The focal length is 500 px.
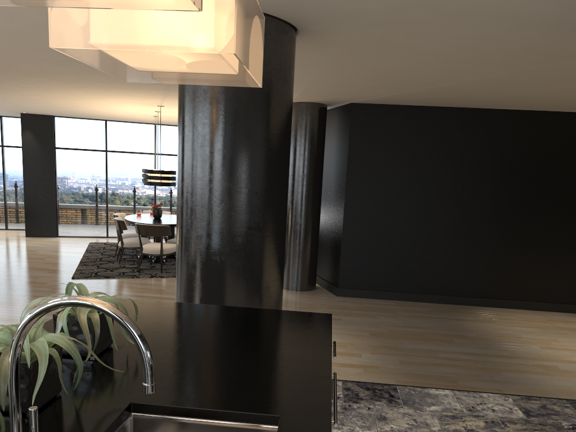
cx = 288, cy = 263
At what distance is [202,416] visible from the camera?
1.38 metres

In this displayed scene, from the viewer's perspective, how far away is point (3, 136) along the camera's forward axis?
39.2 feet

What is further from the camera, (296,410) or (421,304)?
(421,304)

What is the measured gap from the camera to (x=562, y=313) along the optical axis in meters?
6.97

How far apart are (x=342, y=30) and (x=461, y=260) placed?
4417 millimetres

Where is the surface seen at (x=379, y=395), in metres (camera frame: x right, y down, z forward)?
(0.65, 0.93, 3.50)

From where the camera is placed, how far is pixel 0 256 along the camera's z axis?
8.95 m

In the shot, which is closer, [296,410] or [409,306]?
[296,410]

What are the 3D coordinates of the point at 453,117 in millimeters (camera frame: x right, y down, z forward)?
(2245, -1975, 6729)

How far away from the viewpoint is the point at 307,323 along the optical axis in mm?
2222

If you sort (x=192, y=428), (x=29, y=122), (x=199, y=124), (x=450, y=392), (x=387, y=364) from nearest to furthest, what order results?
(x=192, y=428)
(x=199, y=124)
(x=450, y=392)
(x=387, y=364)
(x=29, y=122)

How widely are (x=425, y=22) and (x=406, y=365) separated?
294 centimetres

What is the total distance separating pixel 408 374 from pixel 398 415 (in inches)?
52.1

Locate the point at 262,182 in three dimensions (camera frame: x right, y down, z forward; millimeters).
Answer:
(-177, -561, 3438)

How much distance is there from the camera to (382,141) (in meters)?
6.86

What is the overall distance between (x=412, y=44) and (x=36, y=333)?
345cm

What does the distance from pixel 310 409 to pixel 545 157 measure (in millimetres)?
6576

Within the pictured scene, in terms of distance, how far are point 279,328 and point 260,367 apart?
0.45 metres

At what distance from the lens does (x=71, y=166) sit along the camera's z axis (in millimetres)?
11427

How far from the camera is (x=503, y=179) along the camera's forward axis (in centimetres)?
681

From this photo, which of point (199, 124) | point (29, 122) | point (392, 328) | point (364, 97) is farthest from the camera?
point (29, 122)

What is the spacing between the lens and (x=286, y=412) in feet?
4.53

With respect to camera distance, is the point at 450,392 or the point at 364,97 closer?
the point at 450,392
